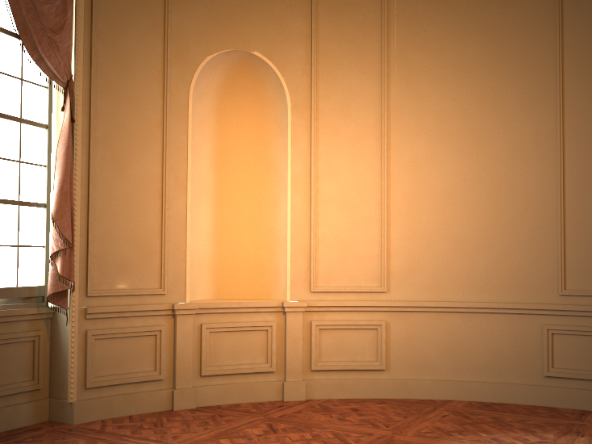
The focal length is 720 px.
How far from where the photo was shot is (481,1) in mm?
6591

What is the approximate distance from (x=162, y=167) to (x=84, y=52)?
1.11 metres

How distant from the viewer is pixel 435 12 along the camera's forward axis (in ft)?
21.9

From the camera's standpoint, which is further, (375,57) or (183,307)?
(375,57)

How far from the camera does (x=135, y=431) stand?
5.25 m

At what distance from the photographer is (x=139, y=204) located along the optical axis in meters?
5.93

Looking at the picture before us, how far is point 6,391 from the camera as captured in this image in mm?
5264

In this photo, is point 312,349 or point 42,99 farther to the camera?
point 312,349

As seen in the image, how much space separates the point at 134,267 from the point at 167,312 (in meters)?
0.48

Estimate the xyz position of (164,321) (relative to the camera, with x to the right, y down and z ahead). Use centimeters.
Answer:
(-110, 84, 602)

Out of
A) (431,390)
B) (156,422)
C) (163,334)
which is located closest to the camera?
(156,422)

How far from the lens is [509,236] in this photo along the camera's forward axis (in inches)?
252

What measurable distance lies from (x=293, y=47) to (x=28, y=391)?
372 cm

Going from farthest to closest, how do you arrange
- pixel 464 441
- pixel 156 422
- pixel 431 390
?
pixel 431 390
pixel 156 422
pixel 464 441

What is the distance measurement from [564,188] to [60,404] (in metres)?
4.56

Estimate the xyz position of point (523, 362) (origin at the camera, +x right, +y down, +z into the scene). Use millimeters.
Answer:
(2018, 1247, 6311)

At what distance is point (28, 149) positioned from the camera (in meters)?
5.46

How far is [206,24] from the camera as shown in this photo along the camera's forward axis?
633 cm

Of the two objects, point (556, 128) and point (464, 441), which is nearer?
point (464, 441)

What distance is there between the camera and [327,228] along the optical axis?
659 centimetres

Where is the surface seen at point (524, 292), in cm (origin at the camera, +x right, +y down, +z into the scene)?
(203, 63, 634)

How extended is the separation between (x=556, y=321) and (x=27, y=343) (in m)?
4.39

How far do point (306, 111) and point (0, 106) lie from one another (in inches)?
104
